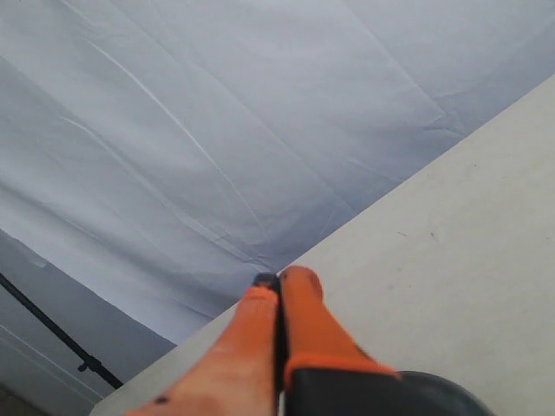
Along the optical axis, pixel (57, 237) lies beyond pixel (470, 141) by 42.5 cm.
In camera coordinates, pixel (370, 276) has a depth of 56.5 cm.
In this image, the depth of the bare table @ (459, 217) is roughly 51.5 cm.
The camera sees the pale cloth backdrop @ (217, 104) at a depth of 81.9 cm.
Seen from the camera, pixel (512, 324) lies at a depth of 35.7 cm.
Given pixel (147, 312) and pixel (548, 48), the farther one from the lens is pixel (147, 312).
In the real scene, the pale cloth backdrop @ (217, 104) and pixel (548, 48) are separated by 56.5 cm, point to point.
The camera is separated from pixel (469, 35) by 69.6 cm.
